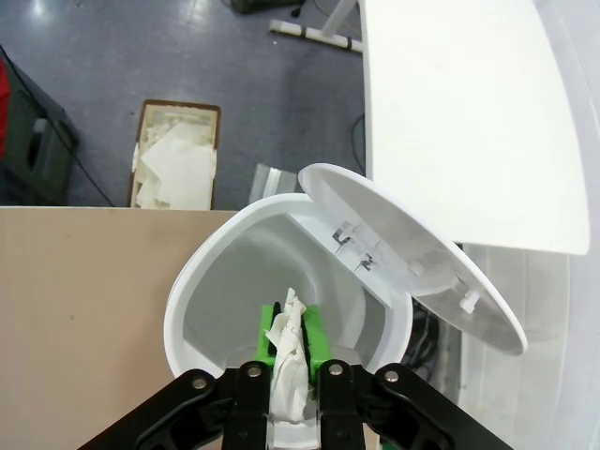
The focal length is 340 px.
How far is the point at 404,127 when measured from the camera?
1.296ft

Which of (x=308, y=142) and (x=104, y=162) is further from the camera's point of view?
(x=308, y=142)

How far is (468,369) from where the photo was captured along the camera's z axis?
1327 mm

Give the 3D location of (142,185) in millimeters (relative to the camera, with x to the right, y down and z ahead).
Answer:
(-466, -143, 933)

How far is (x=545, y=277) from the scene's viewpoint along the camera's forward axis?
1.017 meters

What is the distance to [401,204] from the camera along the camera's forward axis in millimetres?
82

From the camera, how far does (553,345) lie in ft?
3.123

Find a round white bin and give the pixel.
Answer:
[211, 280]

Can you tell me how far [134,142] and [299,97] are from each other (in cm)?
67.2

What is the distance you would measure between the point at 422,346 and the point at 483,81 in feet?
3.977

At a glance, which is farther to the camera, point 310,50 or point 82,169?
point 310,50

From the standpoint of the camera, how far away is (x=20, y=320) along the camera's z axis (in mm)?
226

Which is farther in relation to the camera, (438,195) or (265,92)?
(265,92)

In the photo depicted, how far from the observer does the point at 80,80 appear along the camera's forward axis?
1.026 metres

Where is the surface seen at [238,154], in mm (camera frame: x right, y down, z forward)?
(-225, -289, 1212)

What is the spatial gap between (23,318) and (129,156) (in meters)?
0.985

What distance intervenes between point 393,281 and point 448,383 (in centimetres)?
153.2

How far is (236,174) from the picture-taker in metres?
1.204
